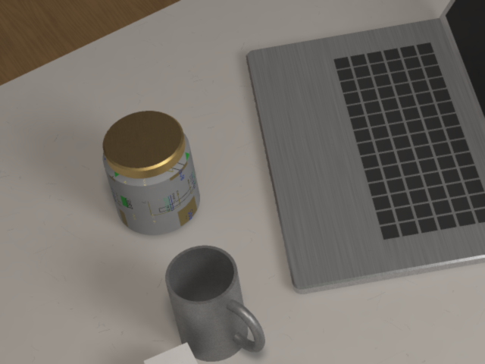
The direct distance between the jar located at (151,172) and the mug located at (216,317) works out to 0.17 meters.
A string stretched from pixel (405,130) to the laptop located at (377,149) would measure 0.04 meters.
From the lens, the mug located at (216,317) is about 1.05 meters away.
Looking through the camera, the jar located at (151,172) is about 1.14 meters away.
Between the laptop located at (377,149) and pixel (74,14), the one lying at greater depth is pixel (74,14).
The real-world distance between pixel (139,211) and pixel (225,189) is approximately 0.11 meters.
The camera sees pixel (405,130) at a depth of 1.25 meters.
